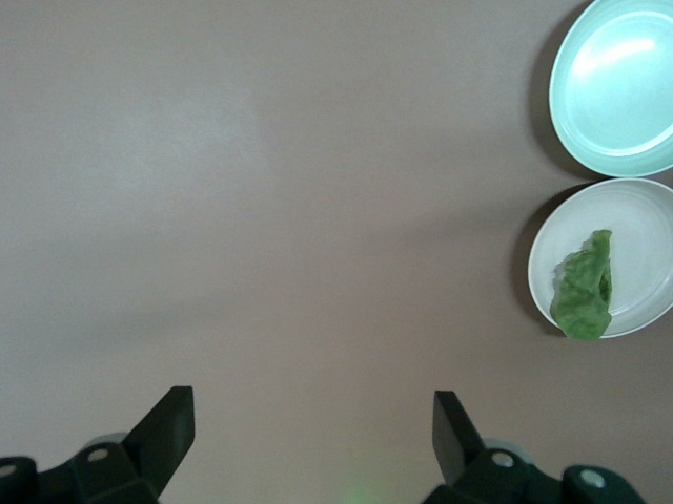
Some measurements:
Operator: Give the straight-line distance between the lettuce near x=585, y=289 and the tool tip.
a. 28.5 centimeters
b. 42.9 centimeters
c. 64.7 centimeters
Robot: b
